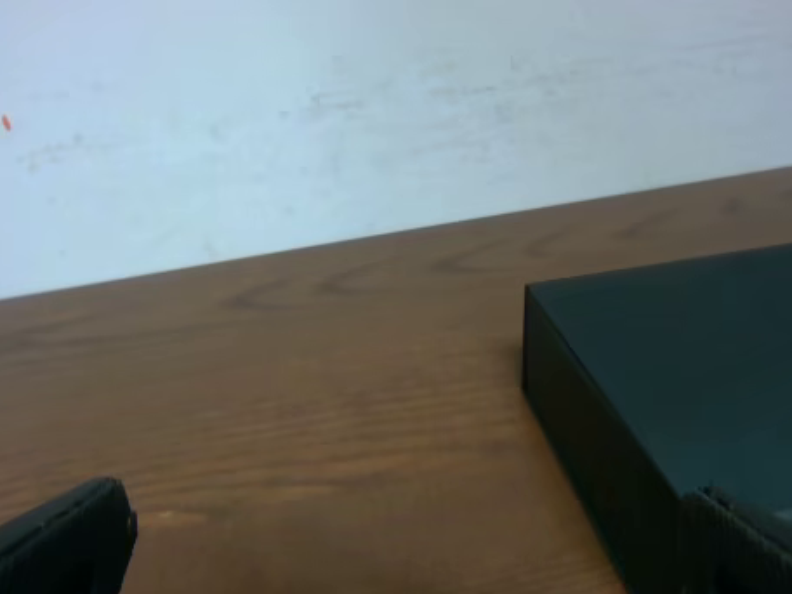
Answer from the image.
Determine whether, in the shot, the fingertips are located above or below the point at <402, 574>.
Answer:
The fingertips appear above the point at <402, 574> in the shot.
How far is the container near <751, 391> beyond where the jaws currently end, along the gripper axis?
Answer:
I'd say 0.128 metres.
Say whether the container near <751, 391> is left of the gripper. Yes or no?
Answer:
no
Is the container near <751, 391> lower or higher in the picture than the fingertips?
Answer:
The container near <751, 391> is higher in the picture.
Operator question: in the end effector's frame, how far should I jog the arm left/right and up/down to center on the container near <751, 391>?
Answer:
Move 0.145 metres to the right and 0.061 metres down.
